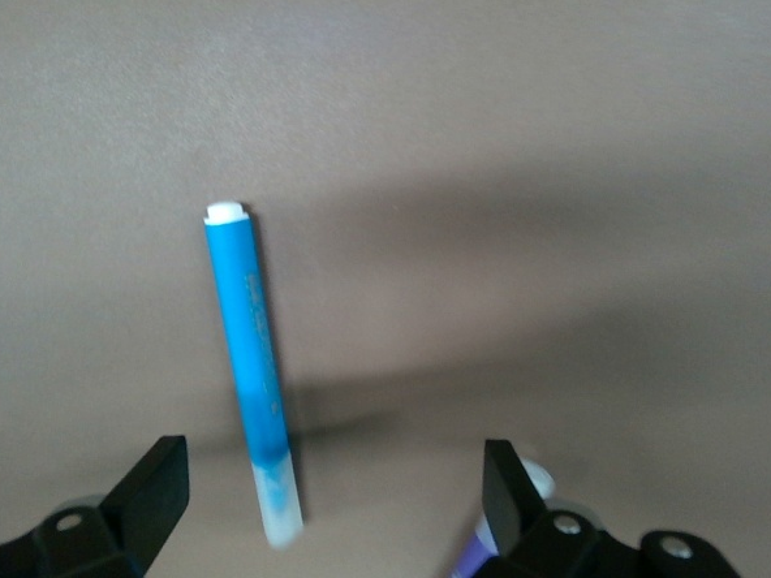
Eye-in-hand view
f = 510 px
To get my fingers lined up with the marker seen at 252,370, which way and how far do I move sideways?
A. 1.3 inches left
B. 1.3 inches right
A
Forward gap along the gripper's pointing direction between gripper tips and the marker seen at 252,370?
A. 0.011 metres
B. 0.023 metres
B
